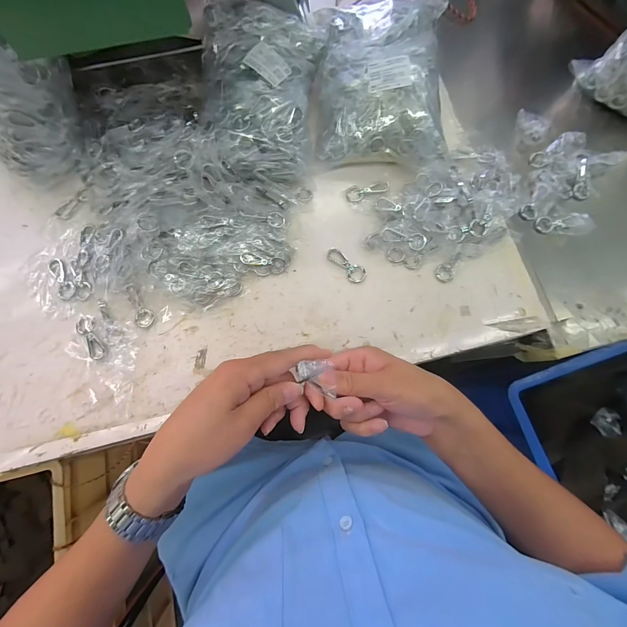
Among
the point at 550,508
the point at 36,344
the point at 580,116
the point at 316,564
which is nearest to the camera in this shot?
the point at 316,564

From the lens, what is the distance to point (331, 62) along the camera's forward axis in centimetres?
40.5

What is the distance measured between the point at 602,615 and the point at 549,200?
432mm

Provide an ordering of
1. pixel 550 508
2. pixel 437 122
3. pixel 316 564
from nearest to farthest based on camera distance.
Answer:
pixel 316 564, pixel 550 508, pixel 437 122

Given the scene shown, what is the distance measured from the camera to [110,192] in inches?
14.78

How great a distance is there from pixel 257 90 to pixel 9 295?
0.39m

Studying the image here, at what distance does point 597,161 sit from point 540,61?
422mm

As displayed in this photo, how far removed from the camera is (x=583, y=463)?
60.7 cm

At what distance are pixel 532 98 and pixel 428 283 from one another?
649mm

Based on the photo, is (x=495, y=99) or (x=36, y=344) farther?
(x=495, y=99)

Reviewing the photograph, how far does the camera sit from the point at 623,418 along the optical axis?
626 millimetres

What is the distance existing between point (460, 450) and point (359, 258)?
241 millimetres

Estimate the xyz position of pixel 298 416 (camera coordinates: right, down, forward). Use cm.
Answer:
(-1.5, 9.9, 30.4)

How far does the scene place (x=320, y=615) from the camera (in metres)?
0.20

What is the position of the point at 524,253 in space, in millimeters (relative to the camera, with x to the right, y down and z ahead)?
(275, -80, 418)

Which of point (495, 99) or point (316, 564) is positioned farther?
point (495, 99)

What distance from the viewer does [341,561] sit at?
0.24m

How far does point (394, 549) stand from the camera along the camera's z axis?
0.24 meters

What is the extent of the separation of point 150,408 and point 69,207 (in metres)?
0.28

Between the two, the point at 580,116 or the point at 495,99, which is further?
the point at 495,99

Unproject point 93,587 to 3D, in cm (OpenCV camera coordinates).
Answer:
(-18.5, 22.9, 26.1)

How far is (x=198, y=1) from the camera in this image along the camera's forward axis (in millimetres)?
379

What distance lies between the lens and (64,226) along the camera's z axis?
0.38 m
